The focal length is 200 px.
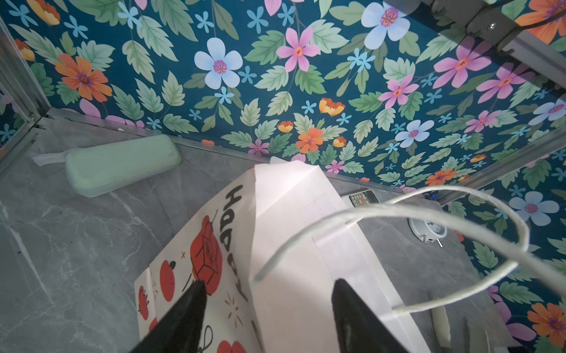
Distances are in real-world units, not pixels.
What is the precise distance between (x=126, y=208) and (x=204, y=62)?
0.287m

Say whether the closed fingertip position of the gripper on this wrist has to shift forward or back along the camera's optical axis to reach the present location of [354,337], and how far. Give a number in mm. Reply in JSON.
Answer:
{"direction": "back", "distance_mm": 21}

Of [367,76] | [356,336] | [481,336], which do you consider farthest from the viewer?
[481,336]

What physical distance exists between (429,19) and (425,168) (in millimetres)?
432

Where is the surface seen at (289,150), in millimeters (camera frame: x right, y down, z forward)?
(47, -75, 546)

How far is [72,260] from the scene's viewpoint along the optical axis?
0.959 feet

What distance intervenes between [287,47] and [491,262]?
0.831 m

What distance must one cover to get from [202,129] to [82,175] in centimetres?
23.9

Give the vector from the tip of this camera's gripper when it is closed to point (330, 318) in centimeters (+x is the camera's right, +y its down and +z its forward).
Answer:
(3.2, 1.8, 1.0)

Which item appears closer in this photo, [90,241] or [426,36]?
[90,241]

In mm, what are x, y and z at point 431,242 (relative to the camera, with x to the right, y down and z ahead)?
(474, 176, 584)

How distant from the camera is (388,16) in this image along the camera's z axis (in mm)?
325

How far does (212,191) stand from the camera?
0.429 m

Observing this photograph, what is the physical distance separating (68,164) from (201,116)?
24.3cm

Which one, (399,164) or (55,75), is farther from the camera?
(399,164)

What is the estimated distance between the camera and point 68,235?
306mm

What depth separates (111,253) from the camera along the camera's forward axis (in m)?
0.313

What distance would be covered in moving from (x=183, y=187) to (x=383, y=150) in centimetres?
53.3

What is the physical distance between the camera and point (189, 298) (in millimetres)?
80

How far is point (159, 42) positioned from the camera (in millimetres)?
341

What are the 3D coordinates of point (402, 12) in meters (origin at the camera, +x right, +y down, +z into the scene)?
(0.213, -0.253, 0.320)

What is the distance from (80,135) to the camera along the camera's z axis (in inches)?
15.19

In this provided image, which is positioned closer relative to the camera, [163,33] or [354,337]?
[354,337]

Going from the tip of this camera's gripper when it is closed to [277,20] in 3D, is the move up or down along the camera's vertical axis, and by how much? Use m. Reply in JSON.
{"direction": "up", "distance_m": 0.295}

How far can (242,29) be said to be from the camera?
33.3cm

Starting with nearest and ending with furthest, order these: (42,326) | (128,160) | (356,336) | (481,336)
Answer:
(356,336)
(42,326)
(128,160)
(481,336)

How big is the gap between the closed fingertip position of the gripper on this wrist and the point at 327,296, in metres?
0.039
